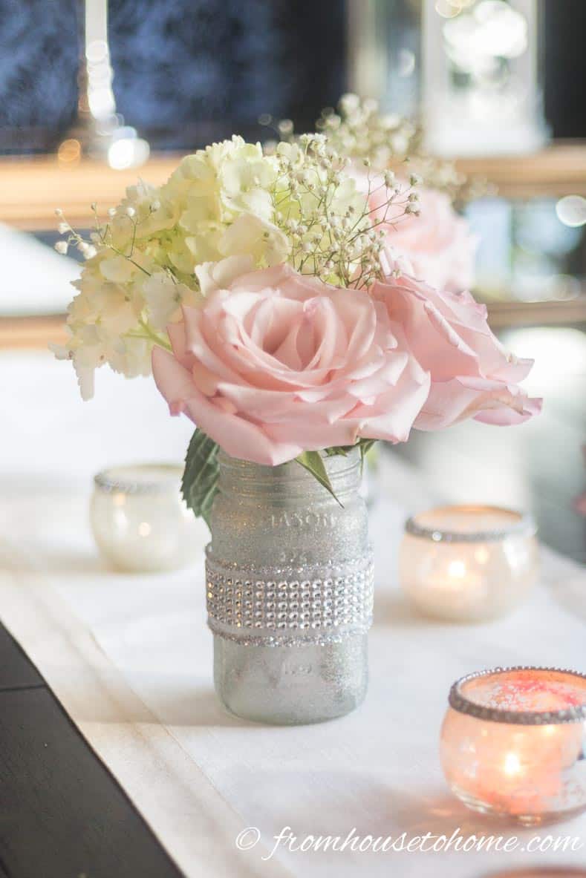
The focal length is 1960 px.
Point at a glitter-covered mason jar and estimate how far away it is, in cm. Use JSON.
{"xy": [290, 591], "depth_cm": 93.6}
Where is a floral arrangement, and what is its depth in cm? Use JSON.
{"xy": [282, 312], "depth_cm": 87.5}
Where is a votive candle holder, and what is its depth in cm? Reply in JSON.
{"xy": [467, 561], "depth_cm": 108.0}
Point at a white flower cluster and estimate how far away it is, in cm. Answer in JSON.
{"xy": [208, 234], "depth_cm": 91.0}
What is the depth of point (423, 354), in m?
0.892
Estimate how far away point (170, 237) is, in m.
0.925
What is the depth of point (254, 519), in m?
0.936
